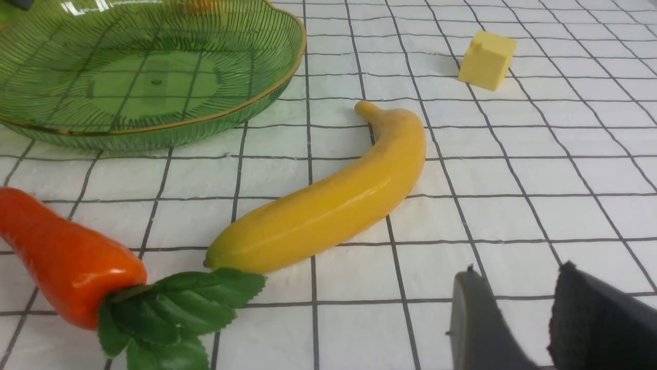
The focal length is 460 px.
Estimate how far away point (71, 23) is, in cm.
42.3
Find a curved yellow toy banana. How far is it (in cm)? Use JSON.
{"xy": [311, 220], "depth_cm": 24.7}
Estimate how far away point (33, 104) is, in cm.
36.0
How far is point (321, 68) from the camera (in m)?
0.433
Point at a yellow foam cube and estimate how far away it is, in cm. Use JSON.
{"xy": [489, 53], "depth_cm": 39.5}
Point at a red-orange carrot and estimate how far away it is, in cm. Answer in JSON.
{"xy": [83, 266], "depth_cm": 21.1}
